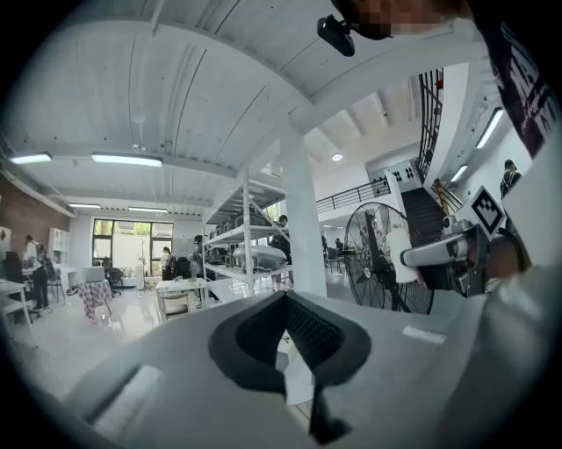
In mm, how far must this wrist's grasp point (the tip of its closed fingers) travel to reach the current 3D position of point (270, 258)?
1095

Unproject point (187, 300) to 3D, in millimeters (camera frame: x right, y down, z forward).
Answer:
(-1308, 1053, 1461)

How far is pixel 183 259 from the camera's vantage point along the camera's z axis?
386.3cm

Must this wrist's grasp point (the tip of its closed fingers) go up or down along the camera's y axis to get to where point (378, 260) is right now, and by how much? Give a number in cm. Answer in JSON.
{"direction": "down", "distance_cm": 14.2}

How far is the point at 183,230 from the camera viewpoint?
161.00 inches

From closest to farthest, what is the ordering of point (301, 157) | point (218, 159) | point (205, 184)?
point (301, 157) → point (218, 159) → point (205, 184)

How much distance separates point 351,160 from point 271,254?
6.827m

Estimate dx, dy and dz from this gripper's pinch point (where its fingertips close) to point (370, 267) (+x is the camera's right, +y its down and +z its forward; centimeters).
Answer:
(48.4, 18.8, 53.1)

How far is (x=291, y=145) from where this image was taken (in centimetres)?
132.2

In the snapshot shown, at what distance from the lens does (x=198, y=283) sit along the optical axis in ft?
5.771

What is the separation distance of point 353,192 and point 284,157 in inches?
222.80

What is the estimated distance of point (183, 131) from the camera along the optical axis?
1.332 m

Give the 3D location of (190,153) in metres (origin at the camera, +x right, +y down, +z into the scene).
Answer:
(-1.516, -1.175, 1.780)

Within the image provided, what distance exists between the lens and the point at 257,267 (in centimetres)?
110.3

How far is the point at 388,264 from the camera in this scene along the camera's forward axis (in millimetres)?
564

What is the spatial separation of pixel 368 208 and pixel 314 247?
631 millimetres

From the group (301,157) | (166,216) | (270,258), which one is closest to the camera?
(270,258)

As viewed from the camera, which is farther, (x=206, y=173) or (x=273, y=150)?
(x=206, y=173)

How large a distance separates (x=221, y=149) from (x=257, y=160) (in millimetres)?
641

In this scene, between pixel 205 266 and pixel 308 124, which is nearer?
pixel 308 124

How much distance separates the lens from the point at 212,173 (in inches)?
84.48

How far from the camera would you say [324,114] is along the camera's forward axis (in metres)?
1.142

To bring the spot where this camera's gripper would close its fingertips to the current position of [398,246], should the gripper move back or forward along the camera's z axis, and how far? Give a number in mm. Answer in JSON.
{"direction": "forward", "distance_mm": 54}

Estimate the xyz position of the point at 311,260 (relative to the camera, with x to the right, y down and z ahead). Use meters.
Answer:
(0.256, 0.316, 1.116)

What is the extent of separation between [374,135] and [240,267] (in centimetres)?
789.0

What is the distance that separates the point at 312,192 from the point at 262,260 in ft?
2.686

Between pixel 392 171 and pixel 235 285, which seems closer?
pixel 235 285
